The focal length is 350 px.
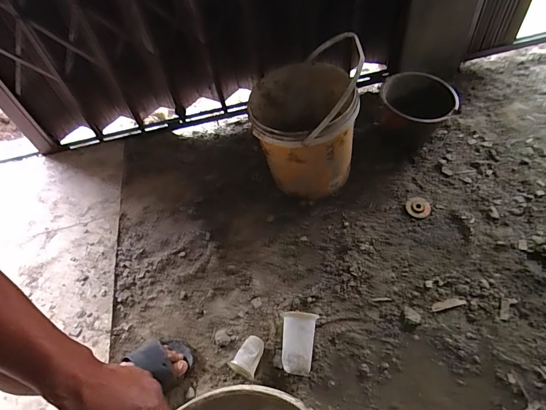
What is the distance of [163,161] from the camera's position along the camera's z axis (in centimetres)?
128.8

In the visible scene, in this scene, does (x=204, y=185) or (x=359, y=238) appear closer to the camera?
(x=359, y=238)

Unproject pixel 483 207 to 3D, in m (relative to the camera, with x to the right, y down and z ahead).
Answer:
(0.630, 0.007, 1.049)

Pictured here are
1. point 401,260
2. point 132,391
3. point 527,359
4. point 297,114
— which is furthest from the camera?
point 297,114

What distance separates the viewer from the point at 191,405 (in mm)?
487

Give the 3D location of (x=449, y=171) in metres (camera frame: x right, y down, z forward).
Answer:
(0.582, -0.110, 1.154)

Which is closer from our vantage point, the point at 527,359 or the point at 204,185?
the point at 527,359

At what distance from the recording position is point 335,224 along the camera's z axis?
1.06 meters

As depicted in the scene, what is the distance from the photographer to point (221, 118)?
142.1 cm

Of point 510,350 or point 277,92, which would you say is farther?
point 277,92

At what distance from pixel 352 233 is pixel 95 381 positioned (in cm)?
80.5

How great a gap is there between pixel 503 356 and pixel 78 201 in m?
1.29

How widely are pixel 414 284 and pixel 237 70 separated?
37.02 inches

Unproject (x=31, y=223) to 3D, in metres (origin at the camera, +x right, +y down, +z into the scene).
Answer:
(-0.784, 0.060, 1.133)

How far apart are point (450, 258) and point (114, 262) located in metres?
0.96

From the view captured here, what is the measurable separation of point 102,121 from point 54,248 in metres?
0.50

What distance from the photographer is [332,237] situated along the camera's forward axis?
1039 millimetres

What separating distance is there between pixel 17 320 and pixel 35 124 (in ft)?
3.74

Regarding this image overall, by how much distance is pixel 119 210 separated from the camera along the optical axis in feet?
3.73

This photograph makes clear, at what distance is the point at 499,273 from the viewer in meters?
0.92

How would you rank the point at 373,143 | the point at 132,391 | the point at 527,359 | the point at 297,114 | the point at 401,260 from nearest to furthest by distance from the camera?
the point at 132,391, the point at 527,359, the point at 401,260, the point at 297,114, the point at 373,143

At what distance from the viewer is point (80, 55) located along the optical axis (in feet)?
3.58

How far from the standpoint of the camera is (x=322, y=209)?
43.45 inches
